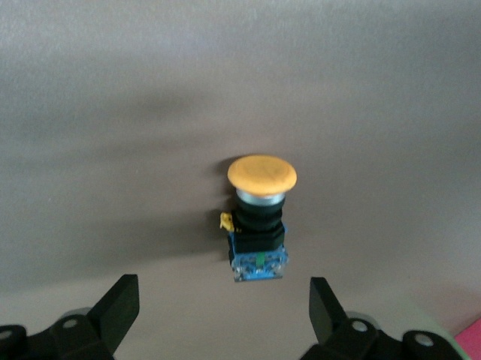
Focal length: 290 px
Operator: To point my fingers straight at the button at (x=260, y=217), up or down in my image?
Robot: Up.
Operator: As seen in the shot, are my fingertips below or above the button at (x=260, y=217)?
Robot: Below.
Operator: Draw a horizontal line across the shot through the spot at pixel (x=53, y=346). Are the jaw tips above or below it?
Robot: Above.
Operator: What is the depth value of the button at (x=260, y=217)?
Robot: 6.5 inches.
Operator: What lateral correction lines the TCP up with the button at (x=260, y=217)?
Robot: 0.8 inches to the right.
